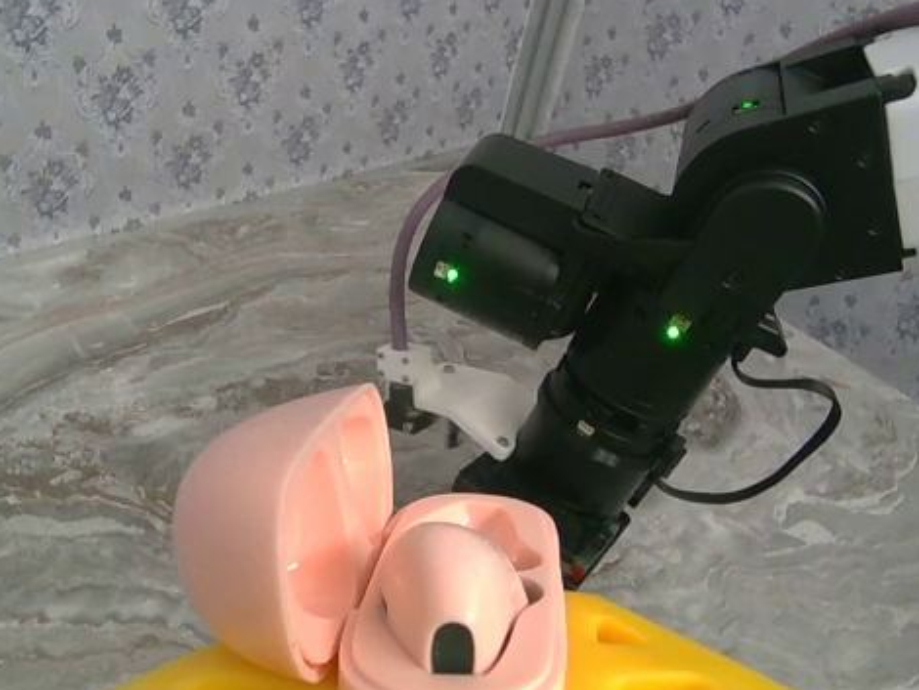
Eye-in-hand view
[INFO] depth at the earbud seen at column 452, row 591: 7 centimetres
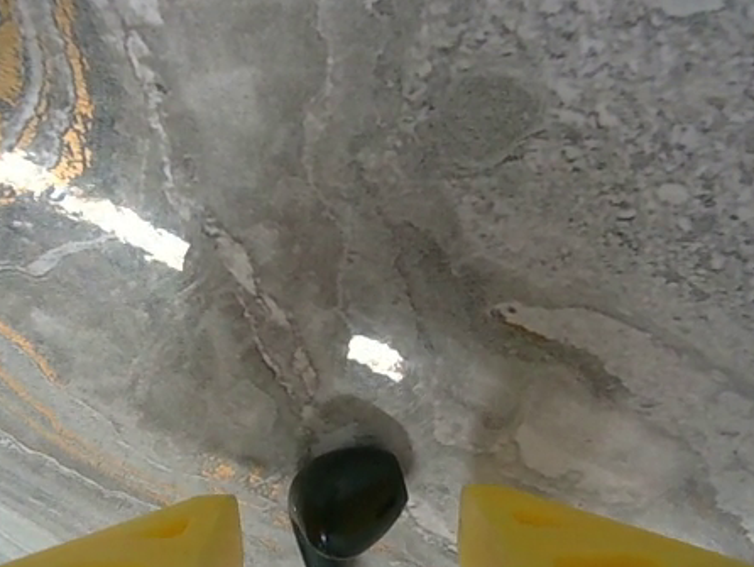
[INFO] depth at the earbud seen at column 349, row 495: 9 centimetres
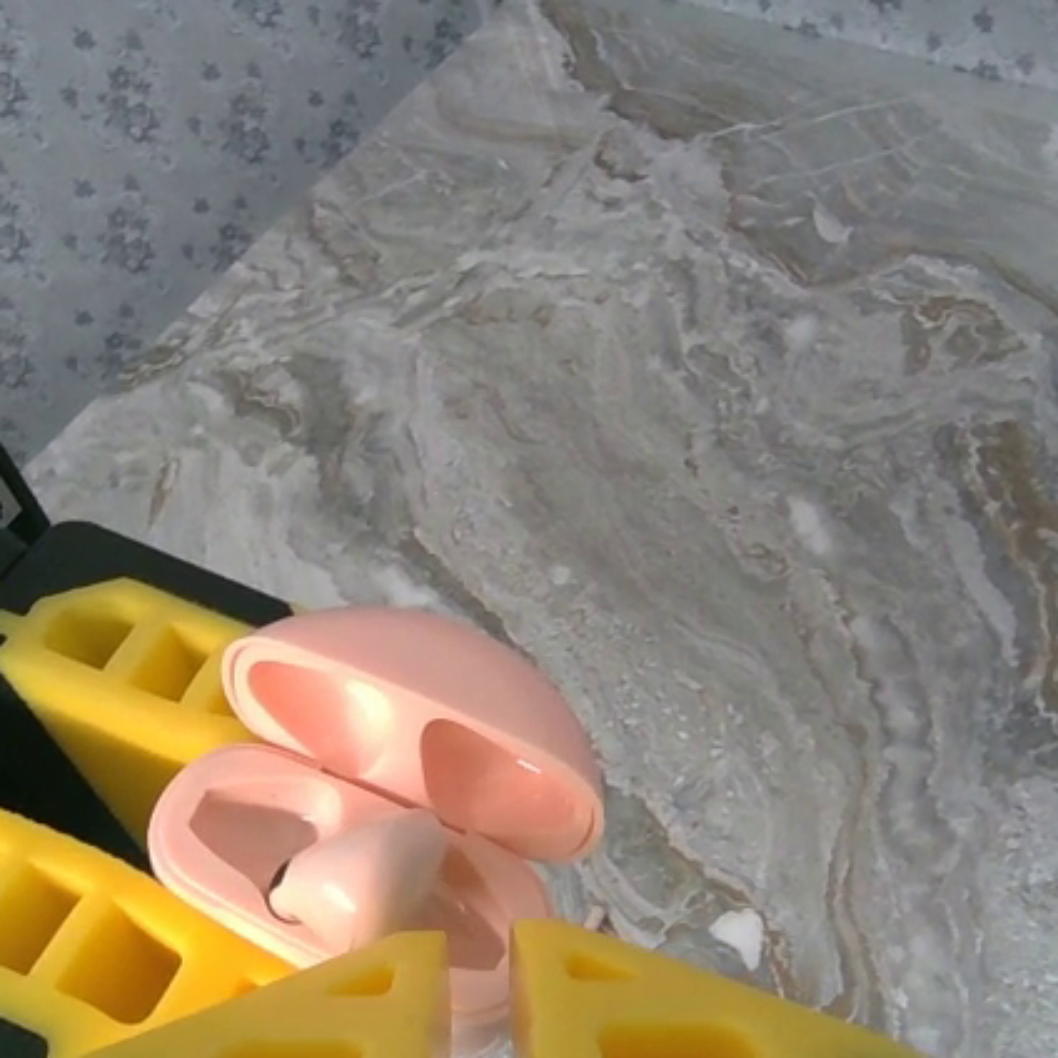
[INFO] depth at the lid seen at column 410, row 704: 11 centimetres
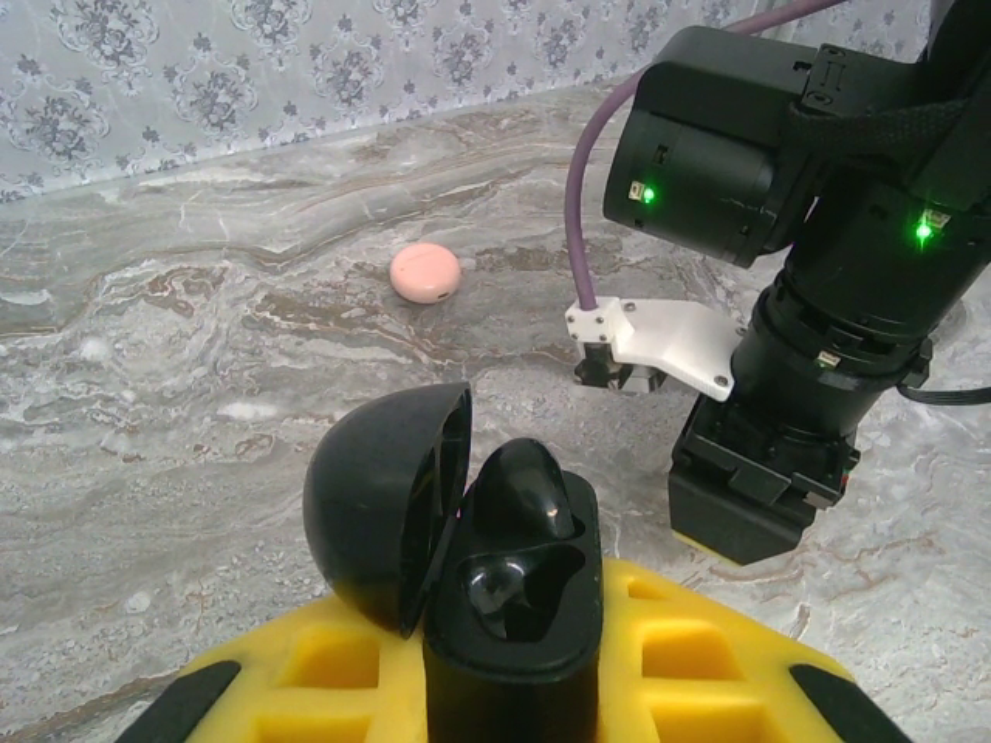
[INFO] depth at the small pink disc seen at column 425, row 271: 42 centimetres
